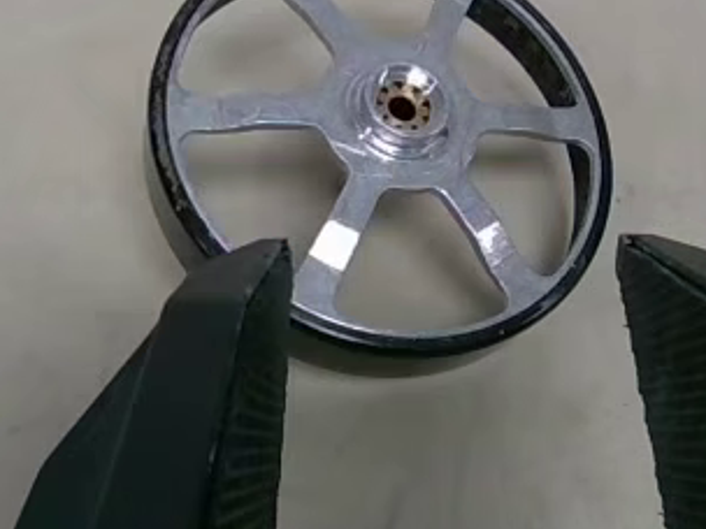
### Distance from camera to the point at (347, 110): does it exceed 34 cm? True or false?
false

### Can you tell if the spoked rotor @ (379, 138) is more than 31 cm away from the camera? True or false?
false

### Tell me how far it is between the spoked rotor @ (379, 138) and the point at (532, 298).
The distance is about 3.5 cm.

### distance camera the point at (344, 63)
15.0 cm, roughly.

